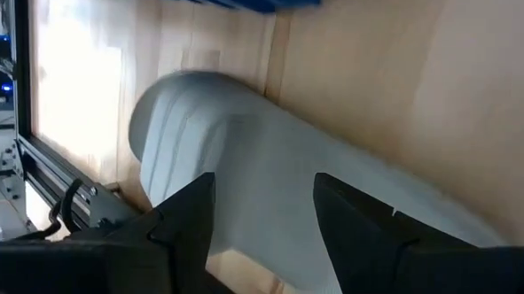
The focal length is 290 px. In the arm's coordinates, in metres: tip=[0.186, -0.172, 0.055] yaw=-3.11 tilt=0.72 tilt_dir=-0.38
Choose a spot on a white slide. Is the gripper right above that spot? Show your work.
White slide: at (208, 127)
Where the gripper would land: (328, 168)
Offset right in the picture ≈ -0.055 m
Offset up in the picture ≈ 0.022 m
Picture right, in the arm's axes = (cos(yaw), sin(yaw)) = (cos(-3.11), sin(-3.11)) = (-1.000, -0.032)
Picture up, in the arm's axes = (-sin(yaw), cos(yaw)) = (0.032, -1.000)
Move = offset right × picture right + offset up × picture up = -0.055 × (-1.000, -0.032) + 0.022 × (0.032, -1.000) = (0.056, -0.020) m
Target = tip + move = (0.186, -0.172) + (0.056, -0.020) = (0.242, -0.192) m
Distance to move = √(0.056² + (-0.020)²) = 0.059 m
Lined up (within 0.02 m)? 0.059 ≥ 0.02, so no
